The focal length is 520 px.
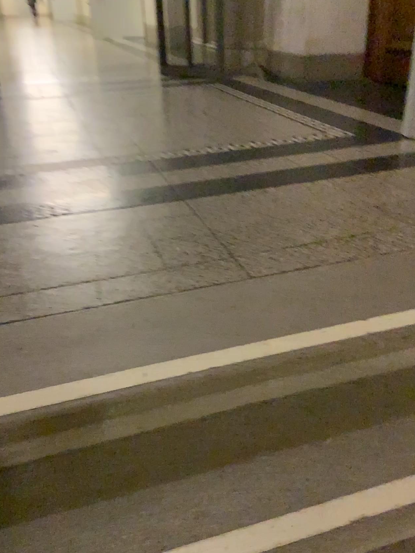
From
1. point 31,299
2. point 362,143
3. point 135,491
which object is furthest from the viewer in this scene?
point 362,143

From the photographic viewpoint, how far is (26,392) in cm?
103

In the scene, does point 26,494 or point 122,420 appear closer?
point 26,494

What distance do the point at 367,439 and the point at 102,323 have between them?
65 cm

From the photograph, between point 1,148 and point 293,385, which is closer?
point 293,385

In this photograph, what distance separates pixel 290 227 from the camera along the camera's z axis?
5.66 feet

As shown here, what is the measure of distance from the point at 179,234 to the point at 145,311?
475 millimetres

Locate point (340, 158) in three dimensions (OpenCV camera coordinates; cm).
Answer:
(61, -55, 242)

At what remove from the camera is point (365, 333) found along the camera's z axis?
117cm

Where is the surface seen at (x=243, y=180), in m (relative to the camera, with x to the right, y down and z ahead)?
(0.15, -0.40, 2.20)

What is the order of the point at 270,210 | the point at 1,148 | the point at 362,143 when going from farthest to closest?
the point at 1,148
the point at 362,143
the point at 270,210

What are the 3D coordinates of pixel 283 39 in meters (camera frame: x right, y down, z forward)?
(0.67, -2.10, 4.65)

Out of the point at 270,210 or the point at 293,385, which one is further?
the point at 270,210

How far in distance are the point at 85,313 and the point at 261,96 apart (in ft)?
10.7

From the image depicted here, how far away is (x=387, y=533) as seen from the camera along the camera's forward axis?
95cm

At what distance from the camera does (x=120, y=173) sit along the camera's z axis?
2335 mm

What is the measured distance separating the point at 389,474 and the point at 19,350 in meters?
0.82

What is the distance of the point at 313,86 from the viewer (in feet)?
14.4

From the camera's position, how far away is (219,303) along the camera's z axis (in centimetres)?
131

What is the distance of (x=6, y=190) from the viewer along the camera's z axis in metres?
2.21

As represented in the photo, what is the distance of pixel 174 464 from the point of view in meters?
1.05

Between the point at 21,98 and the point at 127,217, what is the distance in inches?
118

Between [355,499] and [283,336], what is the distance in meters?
0.36
